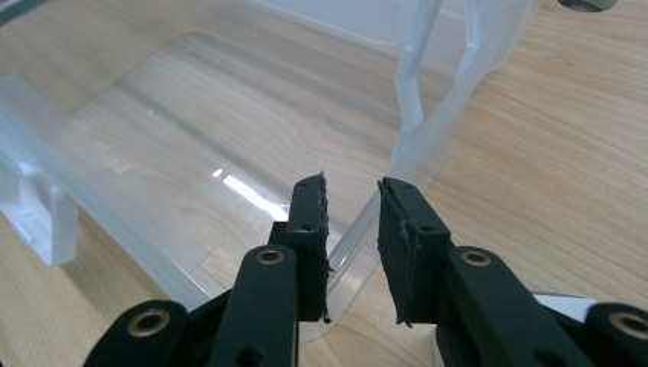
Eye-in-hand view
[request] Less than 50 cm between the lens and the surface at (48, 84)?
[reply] yes
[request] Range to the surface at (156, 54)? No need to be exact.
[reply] 34 cm
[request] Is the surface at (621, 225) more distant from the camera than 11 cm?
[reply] yes
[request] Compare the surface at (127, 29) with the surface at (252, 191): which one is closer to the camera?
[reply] the surface at (252, 191)
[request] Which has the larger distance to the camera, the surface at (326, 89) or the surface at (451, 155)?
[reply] the surface at (326, 89)
